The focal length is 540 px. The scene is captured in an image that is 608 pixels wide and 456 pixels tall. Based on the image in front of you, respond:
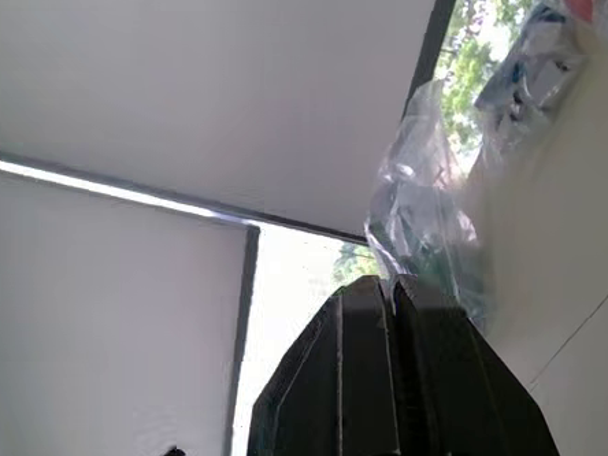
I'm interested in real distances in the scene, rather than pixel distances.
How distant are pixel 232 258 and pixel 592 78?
780 millimetres

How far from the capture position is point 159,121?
0.905 meters

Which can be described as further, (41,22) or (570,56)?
(41,22)

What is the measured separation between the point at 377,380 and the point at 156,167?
946 mm

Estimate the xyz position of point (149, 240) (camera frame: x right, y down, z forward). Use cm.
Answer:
(-29.2, 2.5, 105.2)

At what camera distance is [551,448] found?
5.8 centimetres

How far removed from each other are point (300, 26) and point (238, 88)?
0.140 m

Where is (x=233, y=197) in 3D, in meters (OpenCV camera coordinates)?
(-0.124, -0.053, 0.979)

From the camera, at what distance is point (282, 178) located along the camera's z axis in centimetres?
93.4

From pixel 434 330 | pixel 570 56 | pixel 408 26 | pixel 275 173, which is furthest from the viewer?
pixel 275 173

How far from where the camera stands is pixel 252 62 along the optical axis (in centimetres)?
81.1

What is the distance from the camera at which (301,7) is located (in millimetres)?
747

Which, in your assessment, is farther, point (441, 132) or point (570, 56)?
point (441, 132)

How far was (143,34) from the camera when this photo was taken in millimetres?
825

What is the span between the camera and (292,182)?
93.8cm

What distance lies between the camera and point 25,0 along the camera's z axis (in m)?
0.840

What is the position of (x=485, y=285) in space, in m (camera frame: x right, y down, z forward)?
(0.179, 0.057, 0.517)

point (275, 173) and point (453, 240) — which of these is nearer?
point (453, 240)

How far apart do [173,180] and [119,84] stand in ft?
0.596

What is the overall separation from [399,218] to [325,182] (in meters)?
0.318

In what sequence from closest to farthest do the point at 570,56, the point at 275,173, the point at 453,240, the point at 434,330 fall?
the point at 434,330 < the point at 570,56 < the point at 453,240 < the point at 275,173

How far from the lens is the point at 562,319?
35.1cm

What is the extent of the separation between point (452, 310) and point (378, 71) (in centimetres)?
74.5
